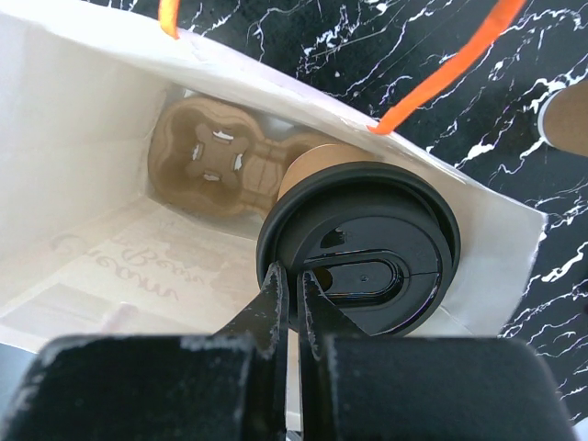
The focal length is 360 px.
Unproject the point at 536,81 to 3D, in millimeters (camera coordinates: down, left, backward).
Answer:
(-146, -243, -362)

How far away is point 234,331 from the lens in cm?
8.1

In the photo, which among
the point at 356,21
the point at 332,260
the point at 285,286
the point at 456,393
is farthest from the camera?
the point at 356,21

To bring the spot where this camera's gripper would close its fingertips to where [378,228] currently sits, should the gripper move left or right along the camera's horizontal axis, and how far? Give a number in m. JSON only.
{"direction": "right", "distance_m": 0.033}

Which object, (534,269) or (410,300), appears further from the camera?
(534,269)

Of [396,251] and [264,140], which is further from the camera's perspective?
[264,140]

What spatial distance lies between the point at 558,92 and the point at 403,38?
0.166m

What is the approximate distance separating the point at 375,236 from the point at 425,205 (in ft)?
0.085

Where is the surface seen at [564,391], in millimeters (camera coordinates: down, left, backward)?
(215, -343, -458)

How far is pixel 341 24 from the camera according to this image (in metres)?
0.350

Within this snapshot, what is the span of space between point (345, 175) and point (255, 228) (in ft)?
0.872

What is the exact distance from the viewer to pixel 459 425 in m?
0.029

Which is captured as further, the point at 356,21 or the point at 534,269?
the point at 534,269

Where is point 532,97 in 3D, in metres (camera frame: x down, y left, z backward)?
(-0.130, -0.242, -0.366)

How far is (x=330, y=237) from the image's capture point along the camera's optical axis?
0.138m

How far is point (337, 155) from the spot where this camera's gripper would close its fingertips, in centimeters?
6.1

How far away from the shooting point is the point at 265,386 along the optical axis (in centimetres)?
5.1

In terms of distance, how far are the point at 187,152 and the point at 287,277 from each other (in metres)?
0.284

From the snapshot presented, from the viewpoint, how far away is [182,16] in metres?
0.348

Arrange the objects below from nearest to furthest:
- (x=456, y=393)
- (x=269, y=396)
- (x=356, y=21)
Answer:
(x=456, y=393) < (x=269, y=396) < (x=356, y=21)

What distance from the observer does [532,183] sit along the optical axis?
1.277ft

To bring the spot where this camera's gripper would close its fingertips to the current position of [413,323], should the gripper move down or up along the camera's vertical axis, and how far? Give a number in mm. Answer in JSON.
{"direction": "down", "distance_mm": 24}

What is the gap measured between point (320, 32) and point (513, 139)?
0.230 meters

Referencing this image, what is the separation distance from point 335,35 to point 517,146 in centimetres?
22.4

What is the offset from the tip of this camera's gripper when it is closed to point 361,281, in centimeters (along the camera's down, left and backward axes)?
(0.4, -2.8, -0.1)

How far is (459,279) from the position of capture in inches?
6.34

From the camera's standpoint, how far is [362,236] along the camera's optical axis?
0.138m
